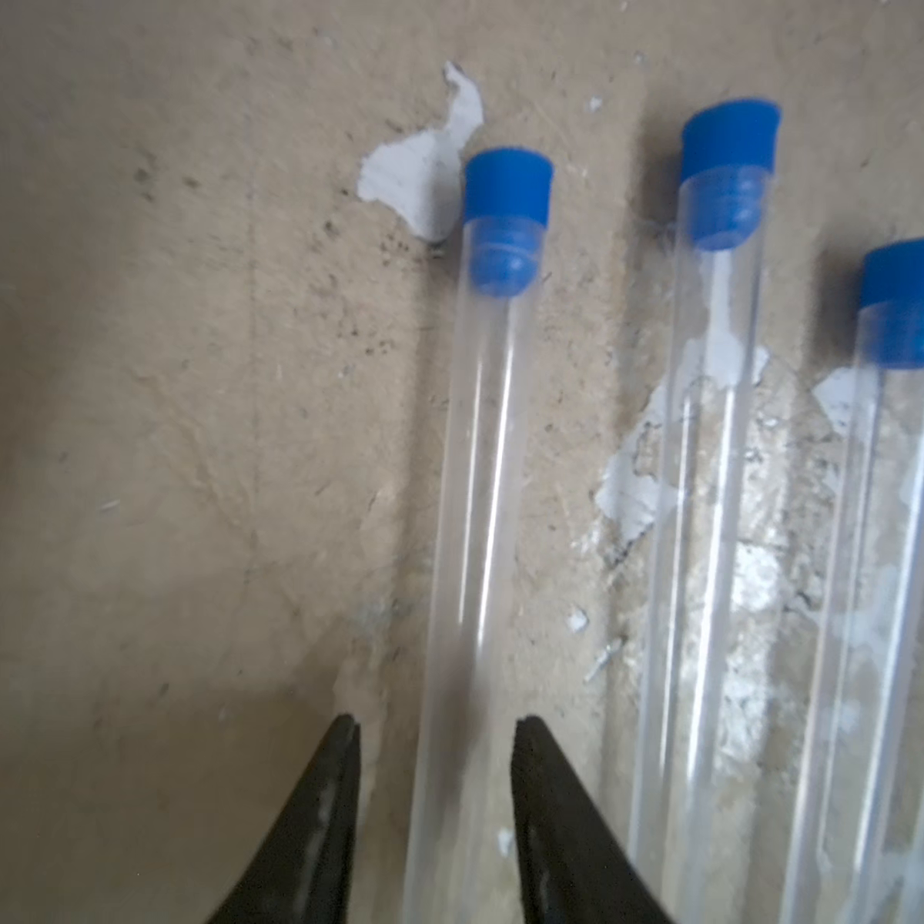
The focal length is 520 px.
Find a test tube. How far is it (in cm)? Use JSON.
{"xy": [510, 175], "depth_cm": 9.0}
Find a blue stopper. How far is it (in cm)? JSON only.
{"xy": [915, 274], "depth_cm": 9.5}
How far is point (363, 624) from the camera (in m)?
0.11
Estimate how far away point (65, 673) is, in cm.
10.3
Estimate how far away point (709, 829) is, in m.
0.11
